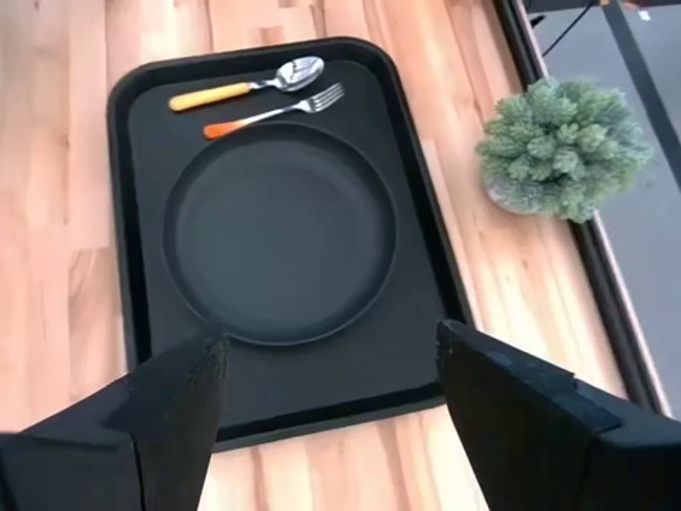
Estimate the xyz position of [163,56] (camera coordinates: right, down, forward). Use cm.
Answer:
(-22.9, -25.8, 57.6)

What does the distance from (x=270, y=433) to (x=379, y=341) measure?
0.483 ft

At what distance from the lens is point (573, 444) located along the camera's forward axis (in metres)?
0.066

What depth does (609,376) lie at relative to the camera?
1.720 feet

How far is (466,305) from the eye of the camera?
0.502 meters

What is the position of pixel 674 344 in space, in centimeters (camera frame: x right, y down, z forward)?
(101.2, 27.1, 150.2)

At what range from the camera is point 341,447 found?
1.521 ft

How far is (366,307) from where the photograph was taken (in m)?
0.481

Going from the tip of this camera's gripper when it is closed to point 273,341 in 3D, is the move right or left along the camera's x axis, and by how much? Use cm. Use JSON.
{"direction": "left", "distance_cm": 6.9}

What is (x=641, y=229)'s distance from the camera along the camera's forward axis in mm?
1613

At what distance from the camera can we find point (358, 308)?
48.8cm

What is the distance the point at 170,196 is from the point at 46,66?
270 millimetres

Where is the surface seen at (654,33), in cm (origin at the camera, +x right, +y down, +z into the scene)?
(120.6, -85.8, 190.9)

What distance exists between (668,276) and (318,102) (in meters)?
1.484

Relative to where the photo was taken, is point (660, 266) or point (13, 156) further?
point (660, 266)

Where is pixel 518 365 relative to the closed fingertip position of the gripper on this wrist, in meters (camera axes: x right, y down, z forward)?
(0.032, 0.000, -0.025)

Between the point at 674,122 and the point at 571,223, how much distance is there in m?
1.579

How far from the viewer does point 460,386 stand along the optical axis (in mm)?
98

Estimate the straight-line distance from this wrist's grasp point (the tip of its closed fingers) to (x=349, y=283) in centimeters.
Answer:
39.5

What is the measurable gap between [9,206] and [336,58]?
43.7 cm

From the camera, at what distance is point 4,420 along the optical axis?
1.395 feet

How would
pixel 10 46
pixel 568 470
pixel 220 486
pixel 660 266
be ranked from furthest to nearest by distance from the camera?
pixel 660 266 > pixel 10 46 > pixel 220 486 > pixel 568 470

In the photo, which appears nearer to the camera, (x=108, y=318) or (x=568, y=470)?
(x=568, y=470)

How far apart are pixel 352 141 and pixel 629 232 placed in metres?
1.390

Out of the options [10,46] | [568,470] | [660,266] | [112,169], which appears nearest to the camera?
[568,470]

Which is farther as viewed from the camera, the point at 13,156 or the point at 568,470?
the point at 13,156

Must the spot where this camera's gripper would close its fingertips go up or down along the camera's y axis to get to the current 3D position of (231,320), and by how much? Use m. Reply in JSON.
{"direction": "down", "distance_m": 0.048}
